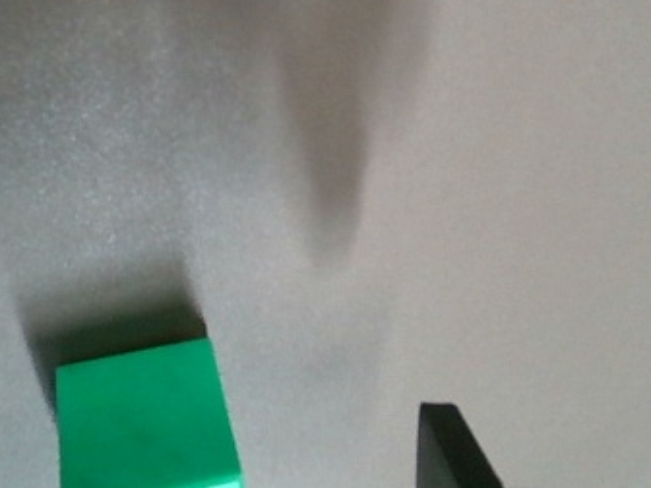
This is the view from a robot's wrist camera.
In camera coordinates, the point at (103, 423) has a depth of 15 centimeters.
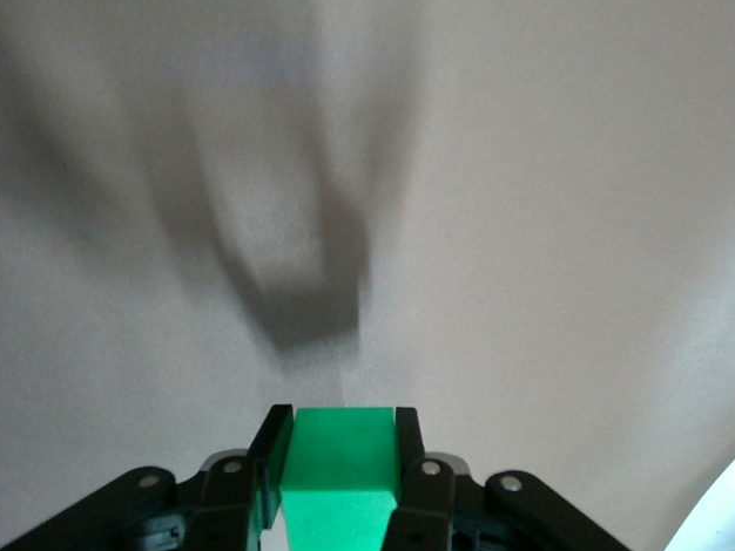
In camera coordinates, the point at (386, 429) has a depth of 15 centimeters.
